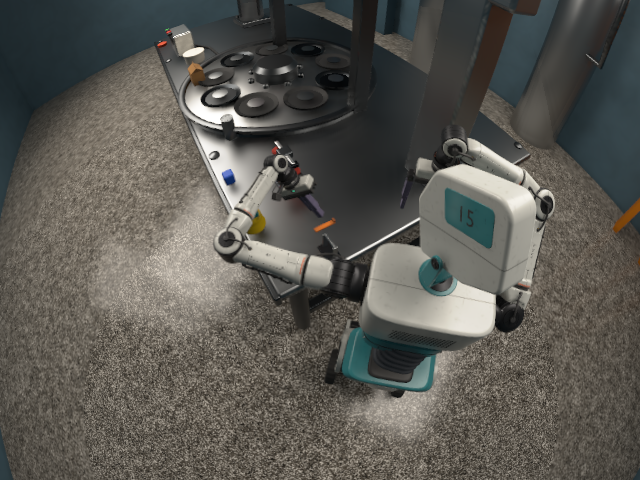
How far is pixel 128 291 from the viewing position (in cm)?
197.7

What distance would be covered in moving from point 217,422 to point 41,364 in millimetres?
1632

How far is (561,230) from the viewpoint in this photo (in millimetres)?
2254

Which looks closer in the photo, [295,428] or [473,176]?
[473,176]

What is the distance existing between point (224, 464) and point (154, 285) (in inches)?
52.11

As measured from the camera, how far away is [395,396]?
152.3cm

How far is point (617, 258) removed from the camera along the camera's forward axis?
6.827 feet

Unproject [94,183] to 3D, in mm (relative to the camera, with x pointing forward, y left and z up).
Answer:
(2581, 2362, 592)

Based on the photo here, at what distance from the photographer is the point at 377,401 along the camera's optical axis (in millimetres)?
1622

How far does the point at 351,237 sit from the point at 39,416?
2682 mm

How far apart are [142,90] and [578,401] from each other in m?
5.929

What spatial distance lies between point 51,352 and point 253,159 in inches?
87.89

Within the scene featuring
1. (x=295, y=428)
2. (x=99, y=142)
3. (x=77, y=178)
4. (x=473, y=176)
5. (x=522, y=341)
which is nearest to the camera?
(x=473, y=176)

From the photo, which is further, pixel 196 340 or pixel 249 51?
pixel 249 51

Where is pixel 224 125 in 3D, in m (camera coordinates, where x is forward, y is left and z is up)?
(1.449, 0.489, 0.586)

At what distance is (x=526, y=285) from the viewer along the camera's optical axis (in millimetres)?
675

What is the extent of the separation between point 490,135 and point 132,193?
9.615 ft

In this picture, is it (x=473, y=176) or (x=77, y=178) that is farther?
(x=77, y=178)

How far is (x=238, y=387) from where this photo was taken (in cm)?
166.4

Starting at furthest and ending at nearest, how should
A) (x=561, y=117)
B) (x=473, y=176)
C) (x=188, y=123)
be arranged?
1. (x=561, y=117)
2. (x=188, y=123)
3. (x=473, y=176)

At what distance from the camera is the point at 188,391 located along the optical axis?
5.357 feet

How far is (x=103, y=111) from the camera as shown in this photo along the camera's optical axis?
334.1 cm

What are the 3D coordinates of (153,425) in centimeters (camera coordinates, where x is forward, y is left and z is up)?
(149.4, 105.0, -117.0)
